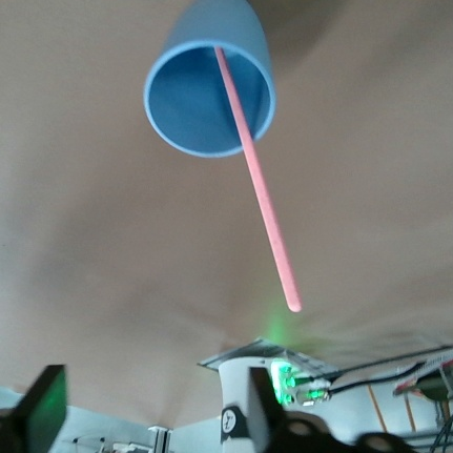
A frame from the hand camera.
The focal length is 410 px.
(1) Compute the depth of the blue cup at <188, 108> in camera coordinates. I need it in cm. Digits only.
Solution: 28.7
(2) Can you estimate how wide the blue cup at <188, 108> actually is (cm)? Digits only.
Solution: 7.1
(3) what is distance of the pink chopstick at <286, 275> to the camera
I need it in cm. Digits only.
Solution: 20.1
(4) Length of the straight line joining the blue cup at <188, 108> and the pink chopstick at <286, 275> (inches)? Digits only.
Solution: 5.8
